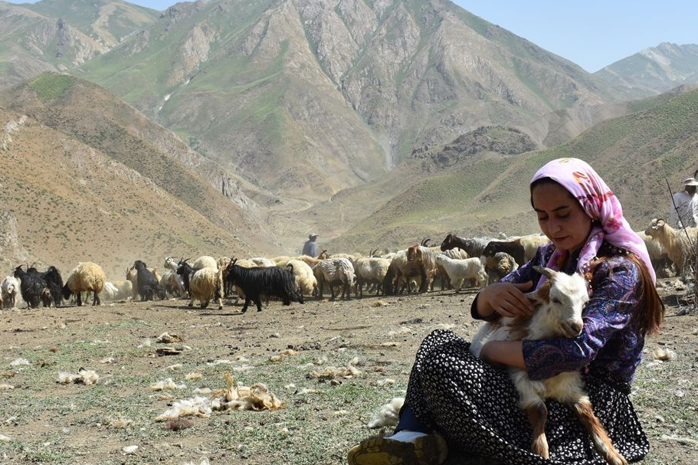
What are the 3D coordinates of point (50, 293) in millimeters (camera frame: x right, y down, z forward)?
(-8745, 1794, 21184)

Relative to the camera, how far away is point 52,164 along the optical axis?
49.4m

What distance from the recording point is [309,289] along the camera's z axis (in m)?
18.7

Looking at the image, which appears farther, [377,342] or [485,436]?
[377,342]

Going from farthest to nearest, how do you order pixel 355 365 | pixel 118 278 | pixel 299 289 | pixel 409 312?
pixel 118 278
pixel 299 289
pixel 409 312
pixel 355 365

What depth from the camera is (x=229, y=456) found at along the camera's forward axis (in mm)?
4510

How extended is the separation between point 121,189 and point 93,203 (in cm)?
533

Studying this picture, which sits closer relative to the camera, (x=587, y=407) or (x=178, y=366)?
(x=587, y=407)

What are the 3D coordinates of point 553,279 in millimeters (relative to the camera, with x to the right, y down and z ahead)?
(924, 211, 3306)

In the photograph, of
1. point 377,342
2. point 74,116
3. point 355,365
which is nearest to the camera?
point 355,365

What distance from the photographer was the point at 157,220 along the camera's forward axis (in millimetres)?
50933

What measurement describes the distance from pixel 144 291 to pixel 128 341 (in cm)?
1273

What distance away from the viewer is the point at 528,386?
3.48m

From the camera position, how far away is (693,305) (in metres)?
9.74

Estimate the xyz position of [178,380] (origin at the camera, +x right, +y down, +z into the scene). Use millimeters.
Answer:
(-1743, 1515, 7442)

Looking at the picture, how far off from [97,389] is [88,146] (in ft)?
169

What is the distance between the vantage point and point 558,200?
3.54m

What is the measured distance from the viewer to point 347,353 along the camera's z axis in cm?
820

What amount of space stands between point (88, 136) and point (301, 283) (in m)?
56.3

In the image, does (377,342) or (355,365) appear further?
(377,342)

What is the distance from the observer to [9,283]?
2076 centimetres

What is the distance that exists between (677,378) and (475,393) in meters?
3.22

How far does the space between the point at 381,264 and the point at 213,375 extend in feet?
39.9
